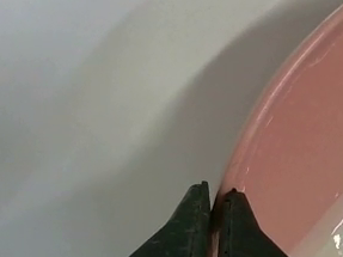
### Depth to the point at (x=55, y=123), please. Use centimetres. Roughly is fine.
21 centimetres

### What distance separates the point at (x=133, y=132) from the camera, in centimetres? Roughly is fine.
22 centimetres

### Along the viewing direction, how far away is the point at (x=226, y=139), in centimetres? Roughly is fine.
22 centimetres

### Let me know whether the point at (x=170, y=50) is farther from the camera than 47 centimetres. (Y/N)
N

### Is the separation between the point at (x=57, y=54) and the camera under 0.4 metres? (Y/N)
Y

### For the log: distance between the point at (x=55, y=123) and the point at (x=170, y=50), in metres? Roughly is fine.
0.06 metres

